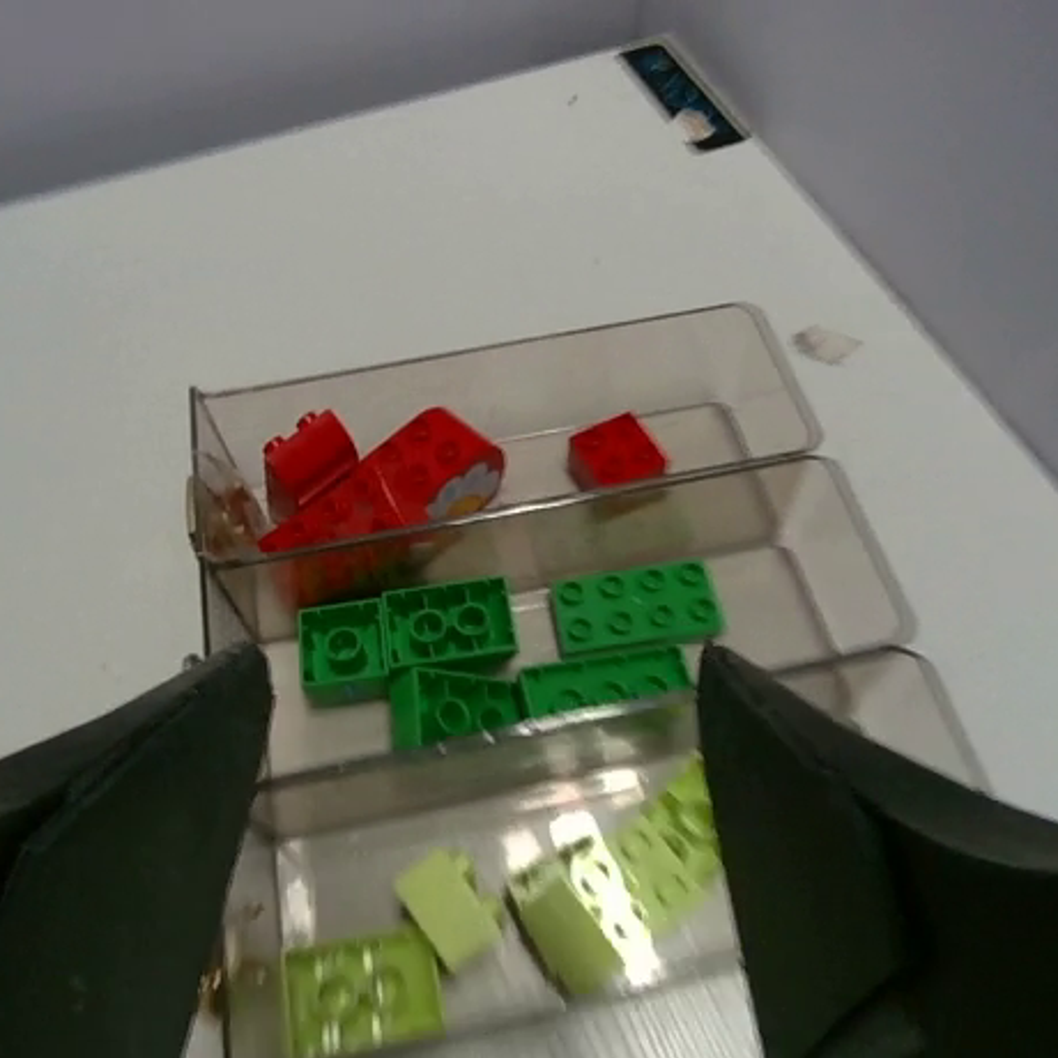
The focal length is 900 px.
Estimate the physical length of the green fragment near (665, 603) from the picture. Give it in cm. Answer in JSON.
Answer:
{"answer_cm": 6.2}
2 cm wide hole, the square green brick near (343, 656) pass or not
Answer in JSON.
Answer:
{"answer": false}
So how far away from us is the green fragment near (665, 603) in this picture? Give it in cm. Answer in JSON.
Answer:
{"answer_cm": 34.9}
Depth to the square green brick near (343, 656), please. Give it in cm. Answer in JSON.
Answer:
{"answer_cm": 32.8}
